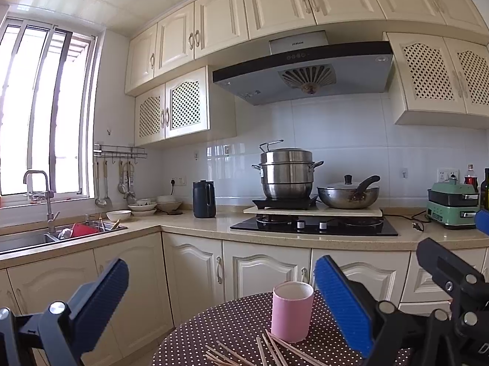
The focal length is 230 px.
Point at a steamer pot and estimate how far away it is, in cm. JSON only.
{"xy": [287, 173], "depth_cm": 104.6}
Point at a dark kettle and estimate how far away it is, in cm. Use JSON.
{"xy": [204, 199], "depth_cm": 139.2}
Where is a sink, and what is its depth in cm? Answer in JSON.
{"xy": [34, 240], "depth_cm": 98.3}
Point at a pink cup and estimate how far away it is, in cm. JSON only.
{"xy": [292, 312], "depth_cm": 36.6}
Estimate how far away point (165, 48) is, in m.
1.340
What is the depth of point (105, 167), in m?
1.515
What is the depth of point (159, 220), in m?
1.373
